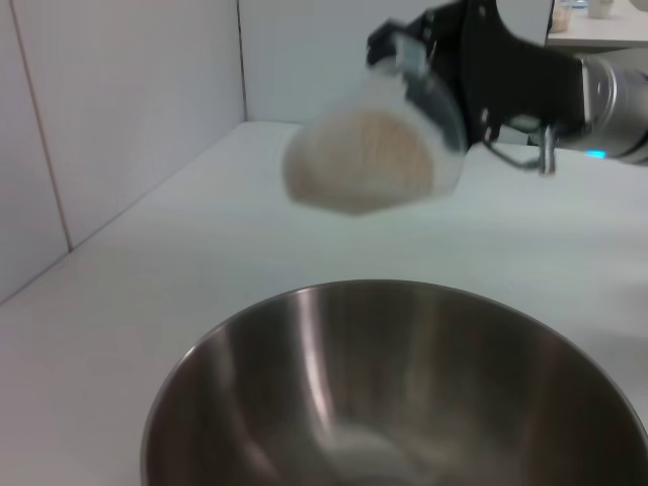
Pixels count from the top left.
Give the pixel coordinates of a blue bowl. not found
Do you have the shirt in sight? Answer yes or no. no
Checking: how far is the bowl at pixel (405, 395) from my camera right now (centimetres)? 40.9 centimeters
